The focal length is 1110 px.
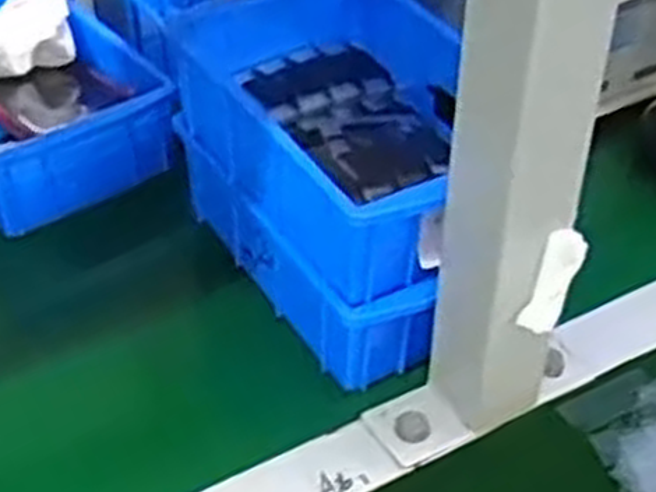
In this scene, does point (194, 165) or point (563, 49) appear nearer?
point (563, 49)

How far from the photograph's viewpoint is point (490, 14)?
1.400 feet

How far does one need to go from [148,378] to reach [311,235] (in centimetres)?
29.8

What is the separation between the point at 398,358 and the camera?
57.8 centimetres

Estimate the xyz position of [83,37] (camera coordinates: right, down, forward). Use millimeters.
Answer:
(-168, -142, 764)

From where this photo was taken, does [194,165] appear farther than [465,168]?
Yes

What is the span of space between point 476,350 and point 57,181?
294mm

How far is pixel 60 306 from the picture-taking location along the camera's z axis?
0.792 meters

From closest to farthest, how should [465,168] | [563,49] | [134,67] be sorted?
1. [563,49]
2. [465,168]
3. [134,67]

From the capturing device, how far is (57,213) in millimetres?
688

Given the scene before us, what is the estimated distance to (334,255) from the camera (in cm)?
53.0

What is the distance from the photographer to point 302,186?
52.6 cm

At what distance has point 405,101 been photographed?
653mm

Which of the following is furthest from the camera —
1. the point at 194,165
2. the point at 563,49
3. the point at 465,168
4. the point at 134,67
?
the point at 134,67

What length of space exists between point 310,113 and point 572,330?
337mm

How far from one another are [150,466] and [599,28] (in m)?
0.507

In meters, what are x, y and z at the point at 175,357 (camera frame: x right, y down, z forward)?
(-0.110, 0.080, 0.792)

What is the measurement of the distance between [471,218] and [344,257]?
0.066m

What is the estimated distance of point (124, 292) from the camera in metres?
0.787

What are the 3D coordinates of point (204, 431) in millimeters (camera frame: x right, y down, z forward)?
(-90, 135, 801)

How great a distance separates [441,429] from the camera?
56.0 centimetres

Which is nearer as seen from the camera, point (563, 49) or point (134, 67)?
point (563, 49)

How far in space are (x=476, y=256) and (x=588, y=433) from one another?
0.131 meters
